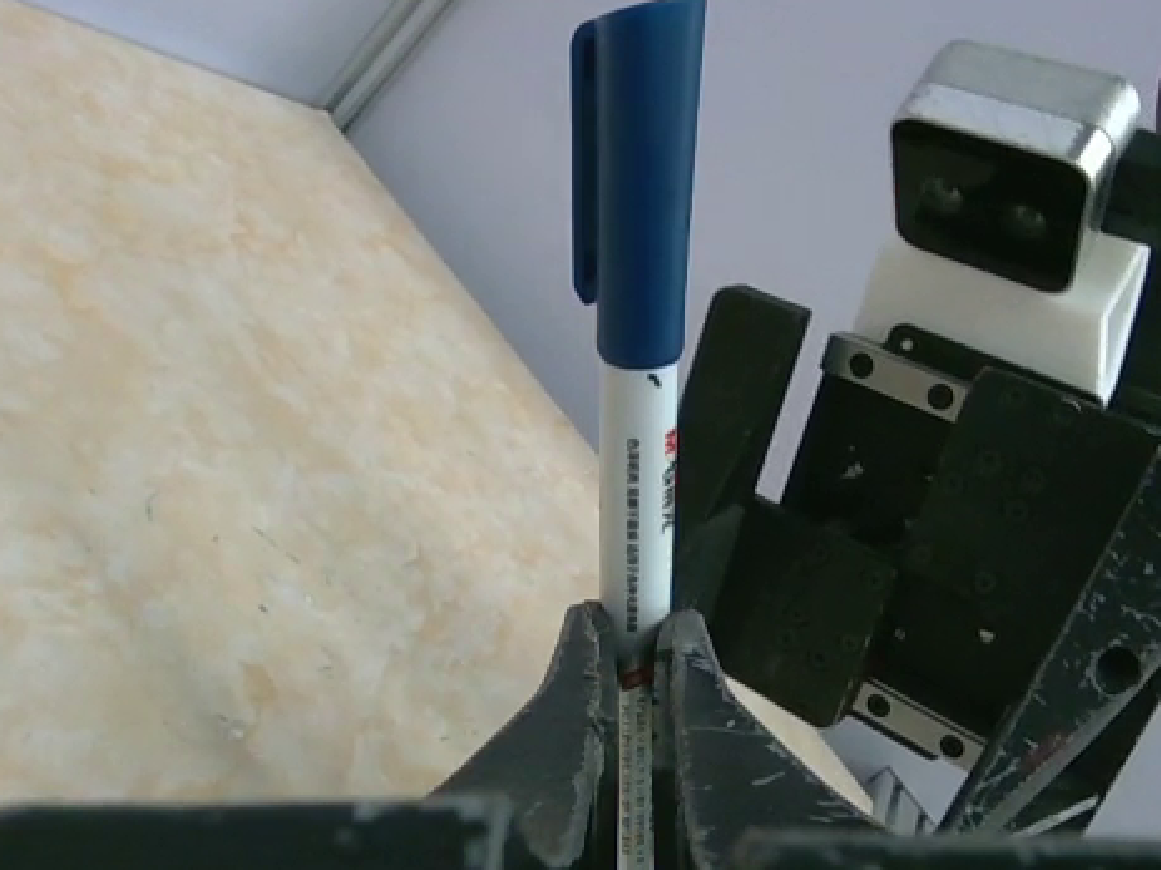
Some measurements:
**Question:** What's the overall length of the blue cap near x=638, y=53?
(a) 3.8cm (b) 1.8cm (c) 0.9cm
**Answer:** a

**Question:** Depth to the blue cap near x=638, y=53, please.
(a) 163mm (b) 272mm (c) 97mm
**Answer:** c

